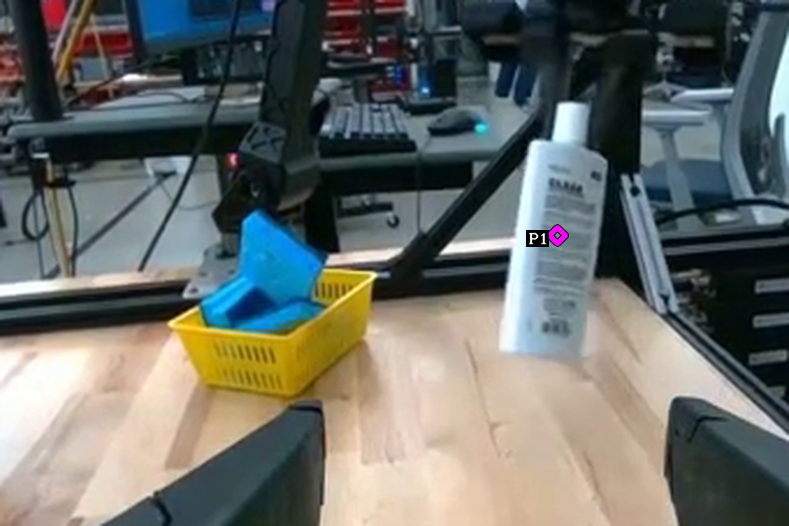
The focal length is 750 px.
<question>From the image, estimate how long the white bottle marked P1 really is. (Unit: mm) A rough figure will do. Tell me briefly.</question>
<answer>The overall length of the white bottle marked P1 works out to 179 mm.</answer>
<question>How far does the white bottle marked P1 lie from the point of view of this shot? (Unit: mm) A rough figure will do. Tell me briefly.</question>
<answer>From the viewpoint of this photo, the white bottle marked P1 is 515 mm away.</answer>
